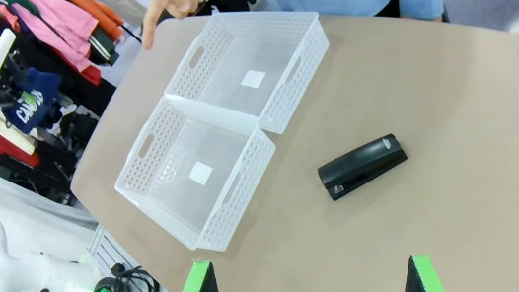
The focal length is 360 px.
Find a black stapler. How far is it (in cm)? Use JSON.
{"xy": [362, 166], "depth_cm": 45.7}
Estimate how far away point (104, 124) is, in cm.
93.1
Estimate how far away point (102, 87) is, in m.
1.803
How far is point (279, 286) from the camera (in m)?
0.489
